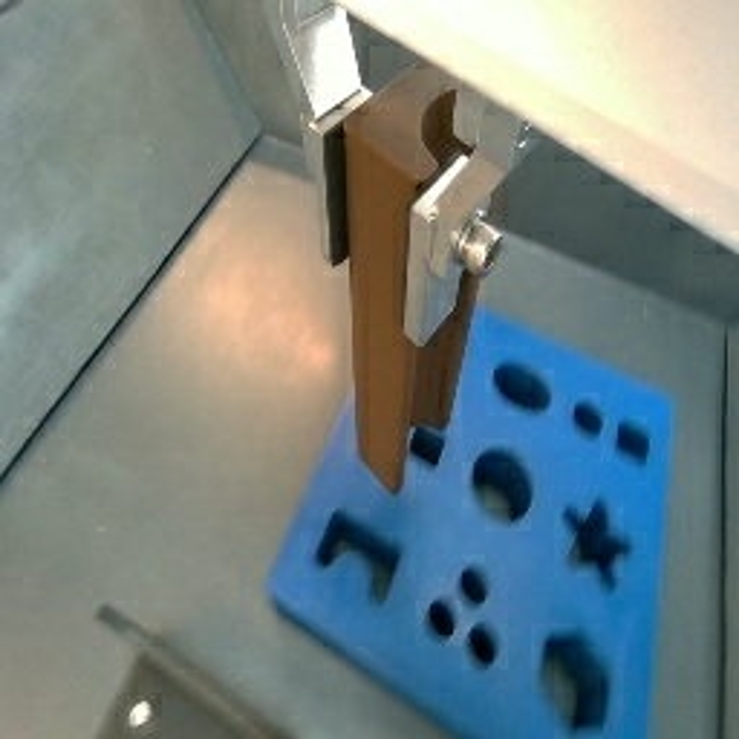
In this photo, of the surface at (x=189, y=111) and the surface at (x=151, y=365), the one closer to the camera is the surface at (x=151, y=365).
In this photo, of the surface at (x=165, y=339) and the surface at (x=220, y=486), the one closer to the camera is the surface at (x=220, y=486).
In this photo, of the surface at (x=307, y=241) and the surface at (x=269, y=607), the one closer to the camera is the surface at (x=269, y=607).
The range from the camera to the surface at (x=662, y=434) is 33.4 cm.
